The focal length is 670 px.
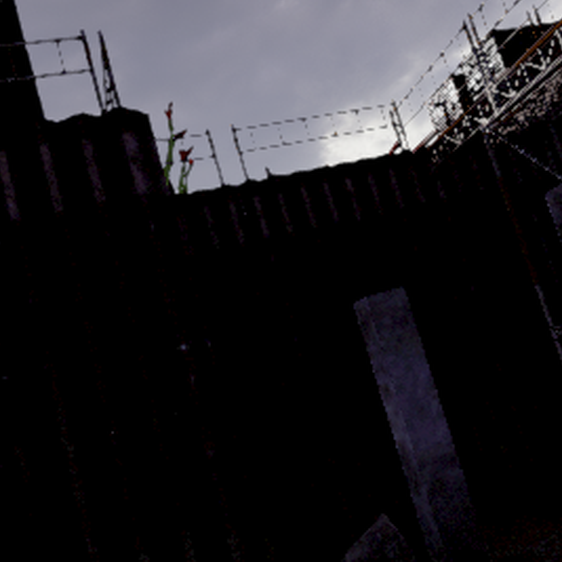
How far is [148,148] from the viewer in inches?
359

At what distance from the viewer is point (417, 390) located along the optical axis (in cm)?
935

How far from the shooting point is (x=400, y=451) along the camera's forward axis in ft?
31.5

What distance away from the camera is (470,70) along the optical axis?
23789mm

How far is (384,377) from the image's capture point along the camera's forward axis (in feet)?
31.4

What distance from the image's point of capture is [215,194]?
13.3 metres

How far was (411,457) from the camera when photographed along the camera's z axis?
930 cm
